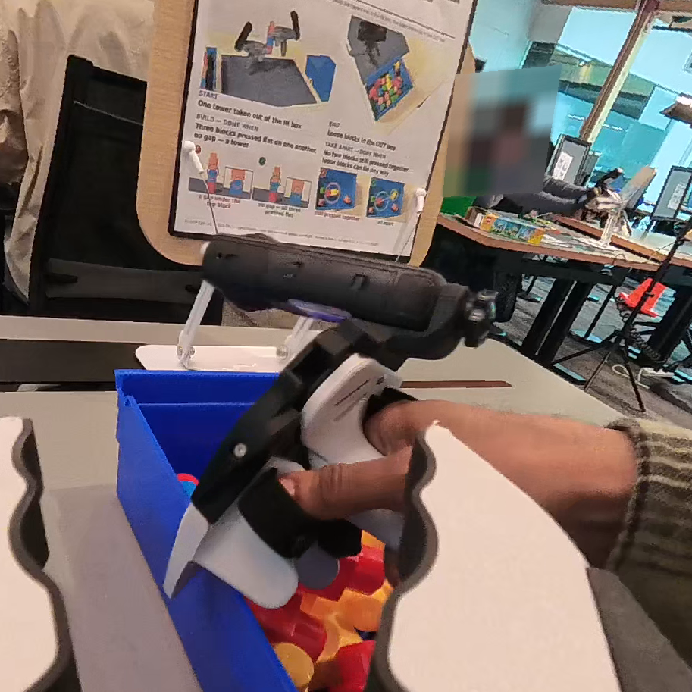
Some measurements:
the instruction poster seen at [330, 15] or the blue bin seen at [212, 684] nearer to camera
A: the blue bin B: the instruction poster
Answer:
A
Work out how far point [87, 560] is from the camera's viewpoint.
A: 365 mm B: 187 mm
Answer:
A
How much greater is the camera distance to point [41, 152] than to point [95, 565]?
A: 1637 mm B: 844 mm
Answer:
B
